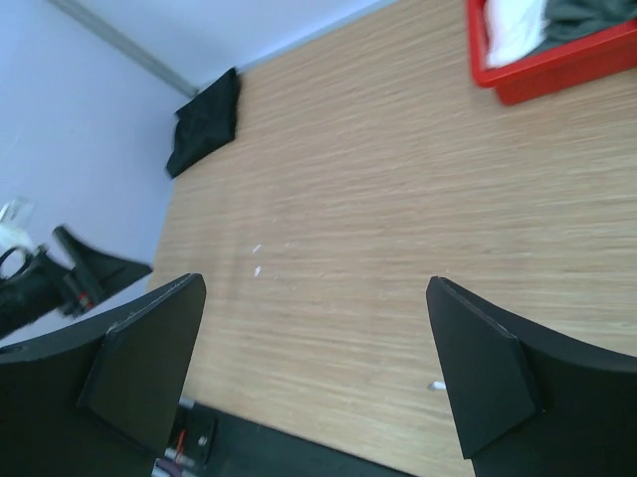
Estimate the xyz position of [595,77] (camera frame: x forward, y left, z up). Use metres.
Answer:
(0.413, -0.296, 0.173)

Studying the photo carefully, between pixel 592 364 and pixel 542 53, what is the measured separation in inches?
16.58

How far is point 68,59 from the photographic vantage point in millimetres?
820

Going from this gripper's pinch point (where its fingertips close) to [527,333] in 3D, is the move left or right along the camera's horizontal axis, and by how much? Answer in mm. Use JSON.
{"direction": "right", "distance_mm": 50}

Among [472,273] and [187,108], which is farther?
[187,108]

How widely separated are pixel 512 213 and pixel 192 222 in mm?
614

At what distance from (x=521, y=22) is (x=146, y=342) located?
0.49 meters

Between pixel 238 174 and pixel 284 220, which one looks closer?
pixel 284 220

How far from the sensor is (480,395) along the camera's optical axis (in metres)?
0.10

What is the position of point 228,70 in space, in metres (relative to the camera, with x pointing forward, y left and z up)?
(0.869, 0.205, 0.377)

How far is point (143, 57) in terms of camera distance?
3.064ft

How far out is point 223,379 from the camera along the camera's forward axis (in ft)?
2.04

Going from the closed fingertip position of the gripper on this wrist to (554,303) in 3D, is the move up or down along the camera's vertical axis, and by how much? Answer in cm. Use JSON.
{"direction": "down", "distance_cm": 4.6}

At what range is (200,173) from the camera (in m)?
0.86

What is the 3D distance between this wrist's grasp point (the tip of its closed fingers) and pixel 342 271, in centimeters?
39.8

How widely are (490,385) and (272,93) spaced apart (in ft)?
2.56

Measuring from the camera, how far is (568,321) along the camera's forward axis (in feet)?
1.21

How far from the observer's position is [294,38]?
2.660ft

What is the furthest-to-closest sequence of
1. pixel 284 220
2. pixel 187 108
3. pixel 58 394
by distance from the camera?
pixel 187 108 → pixel 284 220 → pixel 58 394

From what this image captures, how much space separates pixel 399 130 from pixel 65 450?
55.1 cm

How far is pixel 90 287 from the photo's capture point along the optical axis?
452 millimetres

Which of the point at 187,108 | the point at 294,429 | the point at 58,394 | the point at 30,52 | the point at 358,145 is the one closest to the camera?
the point at 58,394

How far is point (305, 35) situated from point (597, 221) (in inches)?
25.67

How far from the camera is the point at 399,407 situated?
1.440 ft

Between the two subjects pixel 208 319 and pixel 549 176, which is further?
pixel 208 319

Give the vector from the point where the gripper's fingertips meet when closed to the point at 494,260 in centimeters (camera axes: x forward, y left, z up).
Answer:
(27.8, -19.4, -0.7)

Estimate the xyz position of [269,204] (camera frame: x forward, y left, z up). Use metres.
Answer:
(0.684, 0.089, 0.059)
